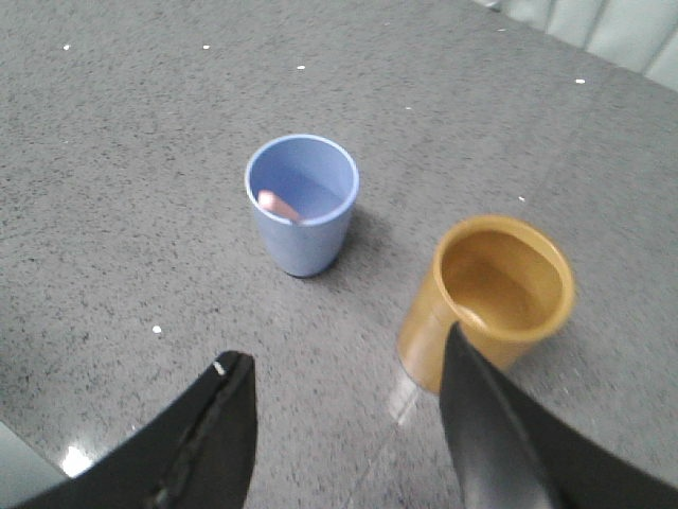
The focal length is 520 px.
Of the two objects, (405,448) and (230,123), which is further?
(230,123)

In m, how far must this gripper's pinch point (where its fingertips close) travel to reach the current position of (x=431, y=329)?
0.211

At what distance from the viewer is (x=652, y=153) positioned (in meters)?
0.531

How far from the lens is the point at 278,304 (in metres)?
0.426

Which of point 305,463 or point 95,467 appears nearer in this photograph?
point 95,467

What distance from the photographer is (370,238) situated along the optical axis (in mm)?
462

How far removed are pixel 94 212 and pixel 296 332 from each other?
21.0cm

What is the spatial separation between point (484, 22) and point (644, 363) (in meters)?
0.414

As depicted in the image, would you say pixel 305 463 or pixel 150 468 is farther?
pixel 305 463

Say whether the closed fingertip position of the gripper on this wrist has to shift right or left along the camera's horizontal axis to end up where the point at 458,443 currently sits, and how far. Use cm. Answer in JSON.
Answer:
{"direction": "right", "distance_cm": 2.1}

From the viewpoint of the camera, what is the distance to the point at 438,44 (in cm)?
59.8

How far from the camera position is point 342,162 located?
1.230ft

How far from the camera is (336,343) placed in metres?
0.412

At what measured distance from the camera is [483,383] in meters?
0.093

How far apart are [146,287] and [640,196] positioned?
45.9cm

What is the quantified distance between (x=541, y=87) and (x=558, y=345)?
295 millimetres

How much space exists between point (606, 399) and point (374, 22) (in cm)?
45.9

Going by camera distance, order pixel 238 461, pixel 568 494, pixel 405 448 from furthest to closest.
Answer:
1. pixel 405 448
2. pixel 238 461
3. pixel 568 494

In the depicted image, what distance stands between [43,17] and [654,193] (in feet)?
2.189

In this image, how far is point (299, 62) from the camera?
0.572 m

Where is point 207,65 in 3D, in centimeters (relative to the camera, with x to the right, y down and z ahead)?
(-13.8, -18.9, 56.2)

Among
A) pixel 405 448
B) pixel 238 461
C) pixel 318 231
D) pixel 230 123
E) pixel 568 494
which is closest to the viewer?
pixel 568 494

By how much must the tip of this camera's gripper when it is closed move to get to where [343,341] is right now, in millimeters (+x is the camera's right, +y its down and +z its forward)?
(3, 47, 296)

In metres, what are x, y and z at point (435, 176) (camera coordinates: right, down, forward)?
(0.096, -0.063, 0.502)

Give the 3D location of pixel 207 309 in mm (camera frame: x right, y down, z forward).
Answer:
(-104, 54, 421)

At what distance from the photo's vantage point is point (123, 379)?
0.389 meters

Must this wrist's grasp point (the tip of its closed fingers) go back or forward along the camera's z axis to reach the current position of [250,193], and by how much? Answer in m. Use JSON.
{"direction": "forward", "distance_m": 0.233}
